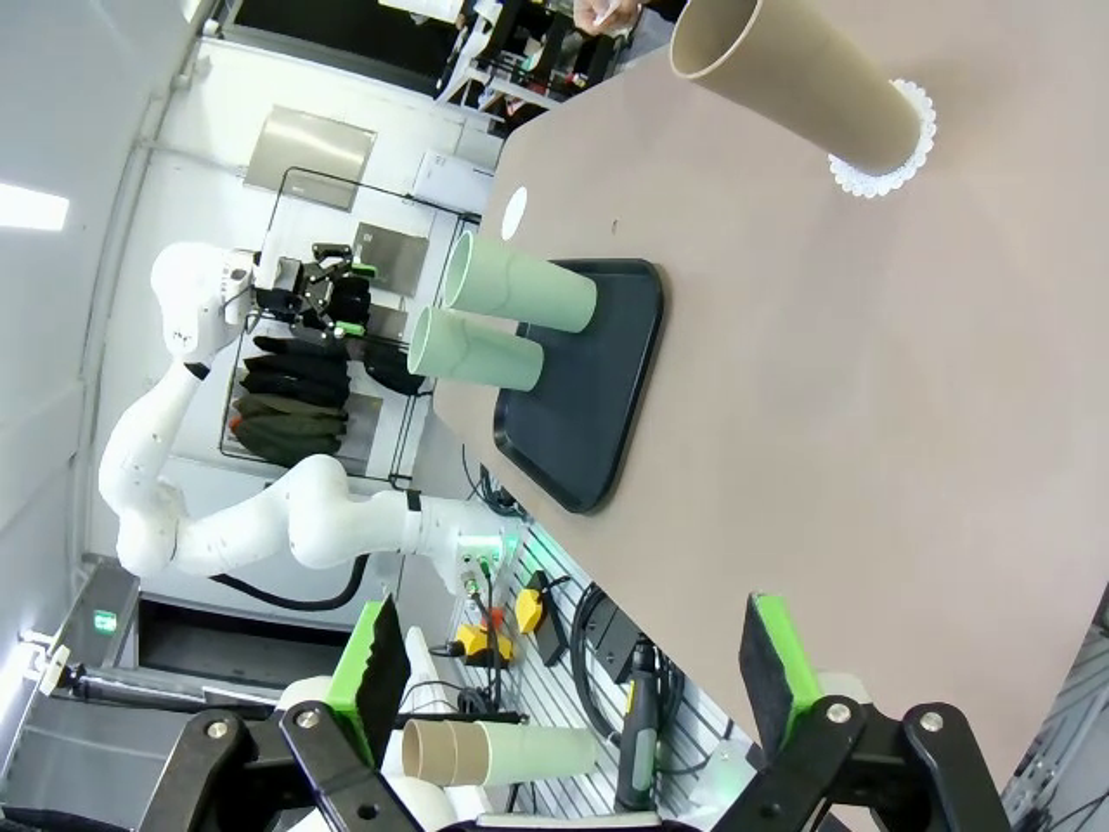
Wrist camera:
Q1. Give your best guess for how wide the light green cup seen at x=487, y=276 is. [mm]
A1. 71

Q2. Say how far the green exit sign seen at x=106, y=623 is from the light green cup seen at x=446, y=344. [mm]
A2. 4902

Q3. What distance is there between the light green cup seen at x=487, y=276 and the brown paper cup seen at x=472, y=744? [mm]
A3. 547

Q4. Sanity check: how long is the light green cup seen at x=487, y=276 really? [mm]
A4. 169

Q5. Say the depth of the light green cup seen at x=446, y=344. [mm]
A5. 721

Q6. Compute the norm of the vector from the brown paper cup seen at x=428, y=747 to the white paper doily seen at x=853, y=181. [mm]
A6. 723

